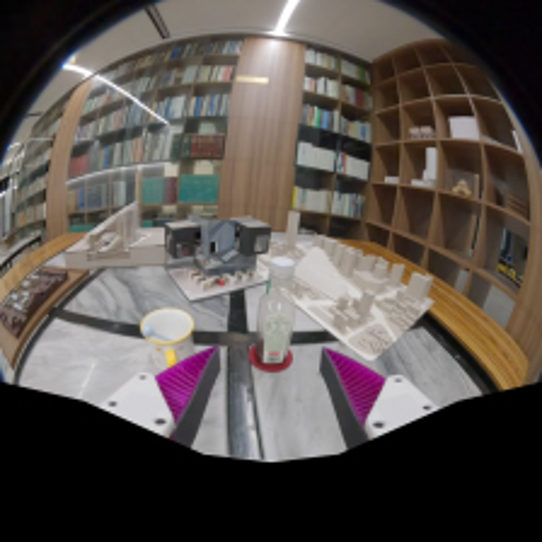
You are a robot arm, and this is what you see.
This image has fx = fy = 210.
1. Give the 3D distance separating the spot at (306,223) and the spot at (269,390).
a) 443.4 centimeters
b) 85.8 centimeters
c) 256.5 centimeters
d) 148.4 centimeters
c)
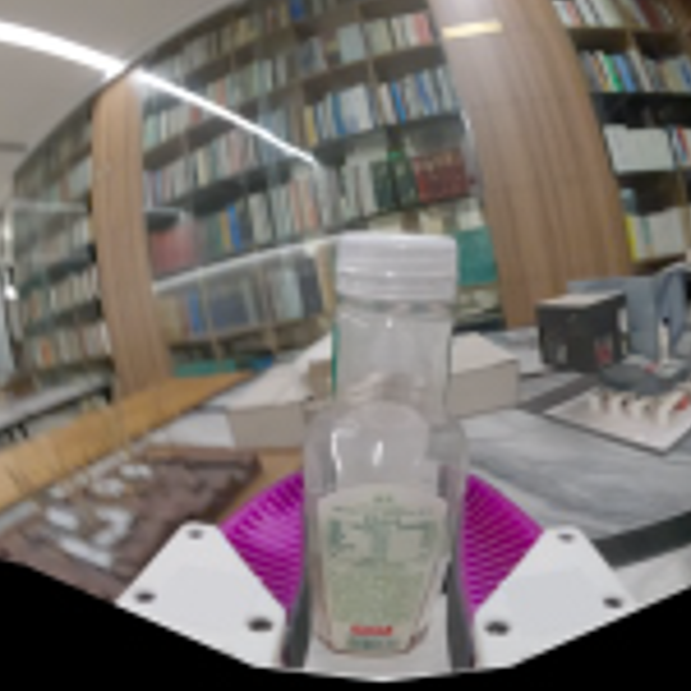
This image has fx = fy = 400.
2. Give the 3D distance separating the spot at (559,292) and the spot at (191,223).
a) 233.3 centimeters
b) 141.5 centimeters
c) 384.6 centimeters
a)
